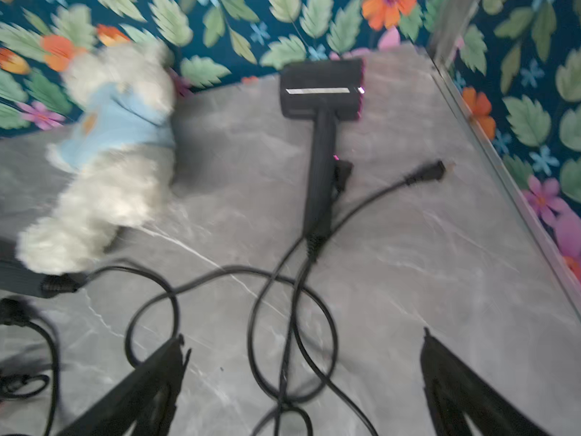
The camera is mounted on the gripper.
please estimate depth for the spot at pixel (6, 146)
Give it in cm. Return JSON. -> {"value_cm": 44.0}
Between the spot at pixel (301, 289) and the spot at pixel (364, 347), what's the distance in cm? Return JSON. -> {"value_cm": 8.3}
Estimate the distance from the camera to the spot at pixel (98, 284). Give it in cm. Return JSON. -> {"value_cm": 31.2}
